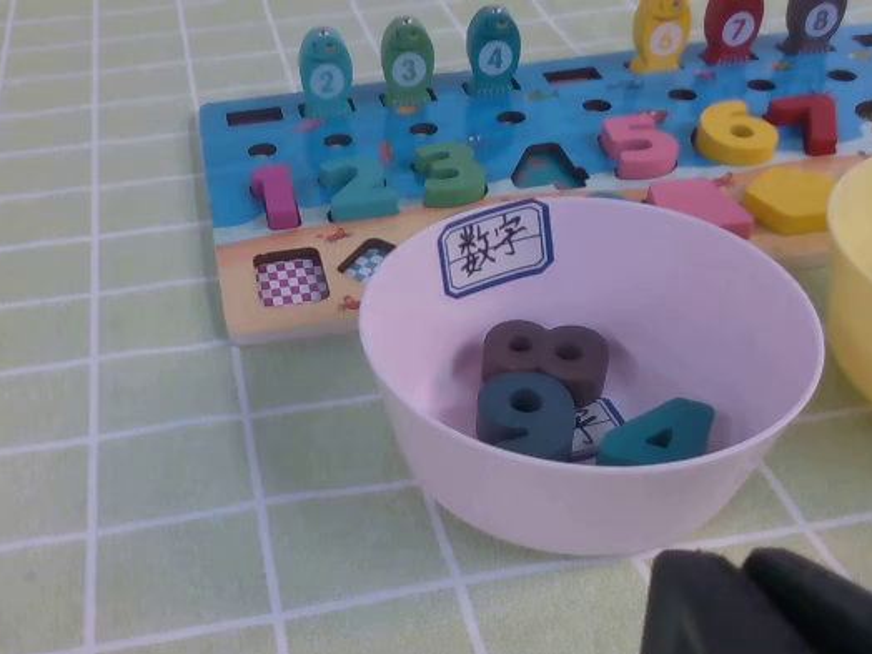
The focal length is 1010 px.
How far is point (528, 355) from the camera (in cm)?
31.9
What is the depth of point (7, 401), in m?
0.343
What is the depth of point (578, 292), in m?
0.332
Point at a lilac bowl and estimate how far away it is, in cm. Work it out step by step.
Location: (596, 498)
Edge pixels: (376, 376), (819, 376)
Apparent size = 819 - 376 = 443 px
True size ≈ 11.0 cm
Depth = focal length × true size / apparent size = 1010 × 11.0 / 443 = 25.1 cm
